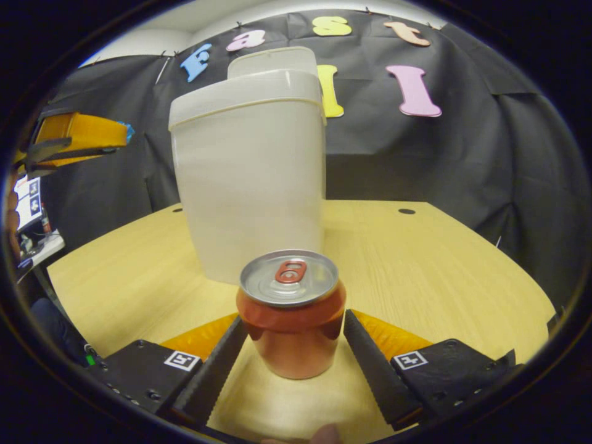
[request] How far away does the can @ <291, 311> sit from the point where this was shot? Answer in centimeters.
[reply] 9.1 cm
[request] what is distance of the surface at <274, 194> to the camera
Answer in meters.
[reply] 0.204 m
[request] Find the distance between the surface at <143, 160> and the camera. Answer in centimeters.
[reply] 82.8 cm
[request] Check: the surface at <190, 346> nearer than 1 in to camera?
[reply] No
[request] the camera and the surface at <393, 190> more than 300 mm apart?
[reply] Yes
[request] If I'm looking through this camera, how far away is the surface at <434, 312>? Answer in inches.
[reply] 6.4 in
